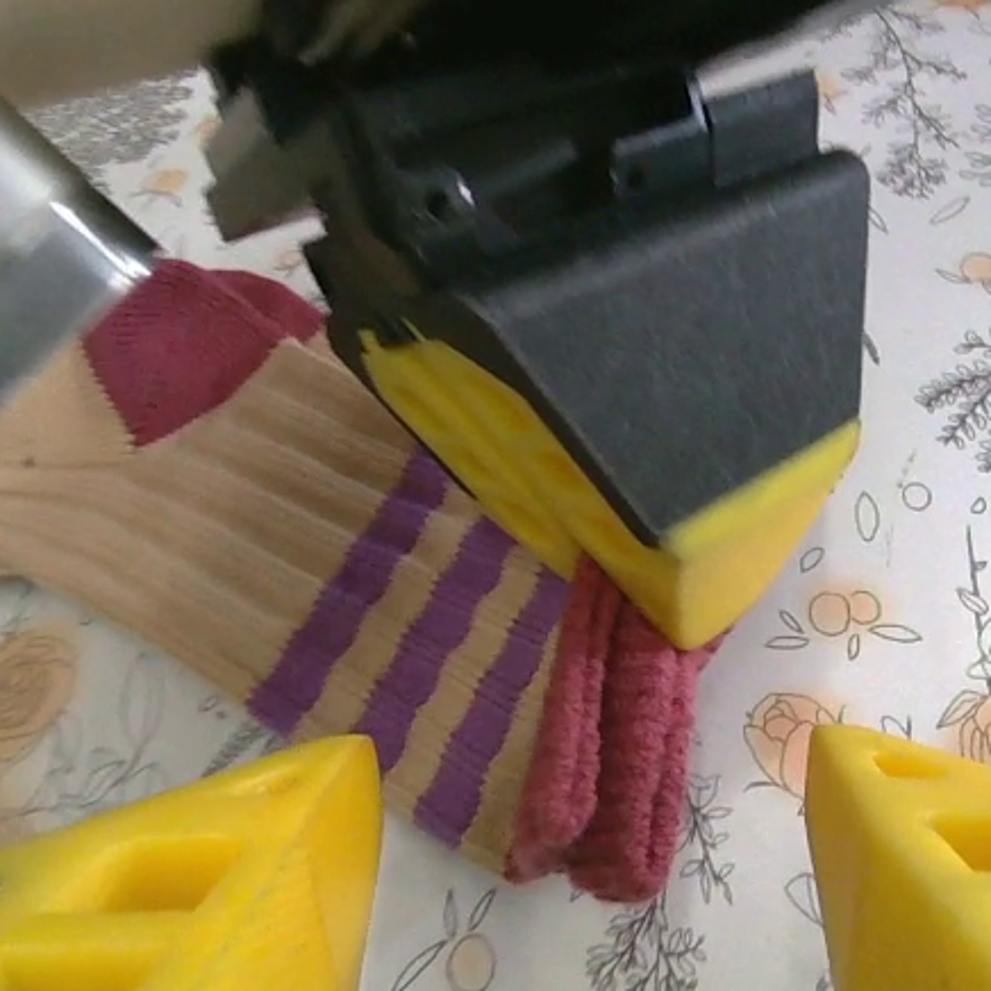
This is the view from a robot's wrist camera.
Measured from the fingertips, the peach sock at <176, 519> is 0.136 metres away.
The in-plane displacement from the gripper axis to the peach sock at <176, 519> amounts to 0.089 metres to the left and 0.027 metres down.
